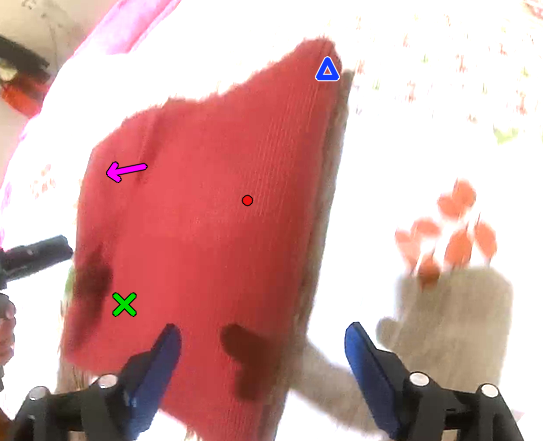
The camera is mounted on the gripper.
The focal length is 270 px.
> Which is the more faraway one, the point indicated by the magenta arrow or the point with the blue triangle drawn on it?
point indicated by the magenta arrow
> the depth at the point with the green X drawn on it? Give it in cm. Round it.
20
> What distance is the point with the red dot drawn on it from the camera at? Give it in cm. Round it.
17
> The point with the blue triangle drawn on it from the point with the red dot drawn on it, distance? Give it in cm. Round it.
13
